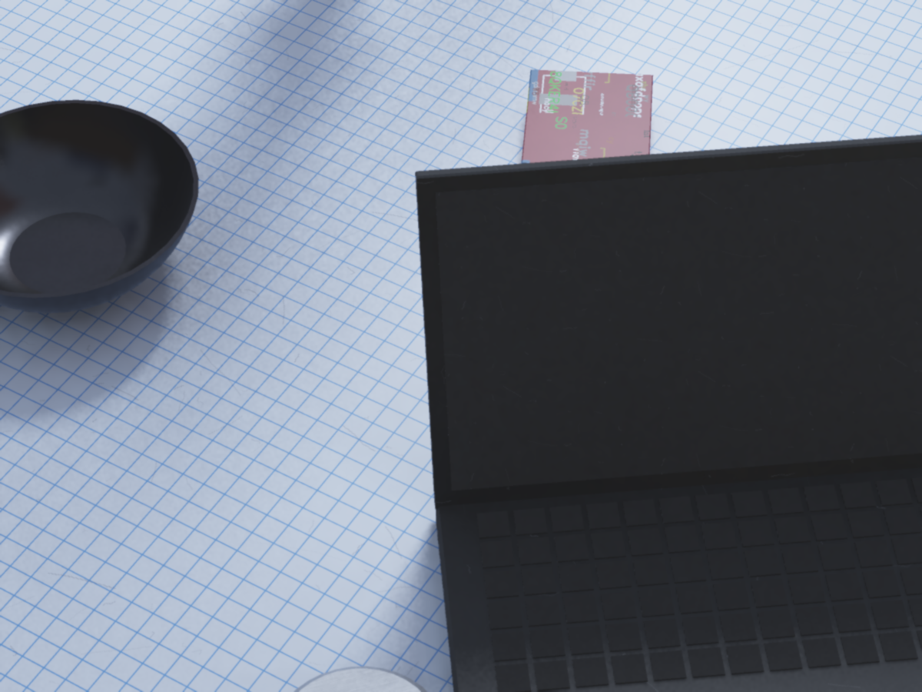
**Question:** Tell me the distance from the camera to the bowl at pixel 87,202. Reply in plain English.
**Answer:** I'd estimate 52.5 inches.

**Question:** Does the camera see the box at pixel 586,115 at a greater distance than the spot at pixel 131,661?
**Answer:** Yes

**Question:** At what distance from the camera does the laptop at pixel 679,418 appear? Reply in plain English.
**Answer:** Roughly 45.4 inches from the viewpoint.

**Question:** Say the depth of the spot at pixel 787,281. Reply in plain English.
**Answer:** Roughly 44.1 inches from the viewpoint.

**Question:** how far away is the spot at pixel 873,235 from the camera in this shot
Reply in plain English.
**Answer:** 43.8 inches from the camera.

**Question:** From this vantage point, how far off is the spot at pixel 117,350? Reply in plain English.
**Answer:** I'd estimate 49.6 inches.

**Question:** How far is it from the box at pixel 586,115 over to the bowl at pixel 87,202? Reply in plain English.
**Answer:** That's roughly 11.9 inches.

